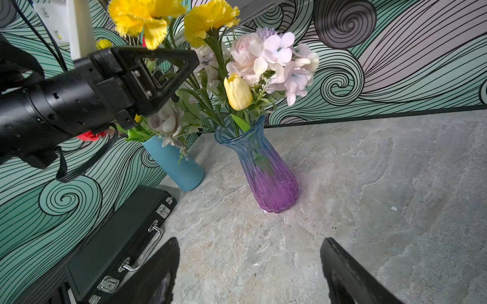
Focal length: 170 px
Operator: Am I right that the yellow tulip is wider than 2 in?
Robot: no
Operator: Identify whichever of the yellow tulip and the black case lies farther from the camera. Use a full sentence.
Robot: Comparing the yellow tulip with the black case, the object at greater depth is the black case.
